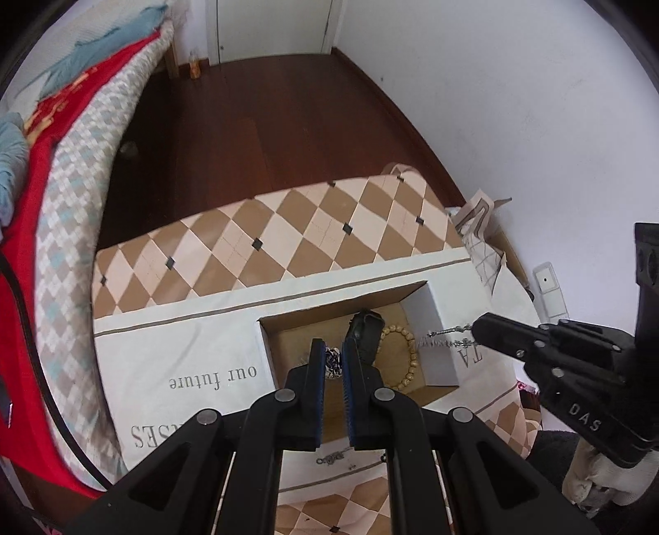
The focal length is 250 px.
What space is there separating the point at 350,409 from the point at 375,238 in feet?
0.938

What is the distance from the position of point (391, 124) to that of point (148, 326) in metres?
1.373

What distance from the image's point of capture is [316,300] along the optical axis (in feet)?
0.974

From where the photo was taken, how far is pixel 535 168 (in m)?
0.551

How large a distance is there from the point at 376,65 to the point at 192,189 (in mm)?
1249

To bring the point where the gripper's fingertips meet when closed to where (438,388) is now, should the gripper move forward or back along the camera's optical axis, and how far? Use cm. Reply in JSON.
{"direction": "forward", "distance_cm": 11.4}

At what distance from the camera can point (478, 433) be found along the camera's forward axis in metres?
0.056

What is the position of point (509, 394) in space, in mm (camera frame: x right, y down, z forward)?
(283, 181, 297)

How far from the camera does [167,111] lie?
0.953 m

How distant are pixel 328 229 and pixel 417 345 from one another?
0.188 metres

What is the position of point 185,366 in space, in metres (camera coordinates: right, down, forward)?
(-0.167, 0.100, 0.243)

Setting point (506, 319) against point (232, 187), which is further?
point (232, 187)

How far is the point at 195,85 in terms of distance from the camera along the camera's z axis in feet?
3.488

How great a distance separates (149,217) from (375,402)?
39.51 inches

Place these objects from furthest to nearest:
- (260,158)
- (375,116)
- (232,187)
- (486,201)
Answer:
(375,116) > (260,158) > (232,187) > (486,201)

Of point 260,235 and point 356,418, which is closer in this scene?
point 356,418

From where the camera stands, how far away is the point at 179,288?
27.1 cm

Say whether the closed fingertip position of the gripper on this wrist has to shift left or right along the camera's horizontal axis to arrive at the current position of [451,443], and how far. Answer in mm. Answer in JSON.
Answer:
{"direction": "right", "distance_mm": 37}

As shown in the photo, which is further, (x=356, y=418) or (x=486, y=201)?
(x=486, y=201)

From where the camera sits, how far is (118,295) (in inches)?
9.83

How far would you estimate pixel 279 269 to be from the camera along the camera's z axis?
30.2cm

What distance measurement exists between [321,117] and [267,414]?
1301 millimetres

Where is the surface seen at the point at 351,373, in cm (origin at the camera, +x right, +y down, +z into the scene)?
(0.8, 3.6, 9.3)

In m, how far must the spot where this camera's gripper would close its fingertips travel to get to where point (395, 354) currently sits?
0.184

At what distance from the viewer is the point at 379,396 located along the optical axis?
0.254 feet

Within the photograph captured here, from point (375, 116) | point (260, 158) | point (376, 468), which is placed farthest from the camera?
point (375, 116)

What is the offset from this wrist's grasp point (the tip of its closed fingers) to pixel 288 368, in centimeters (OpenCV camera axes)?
(-4.6, 6.4, 13.4)
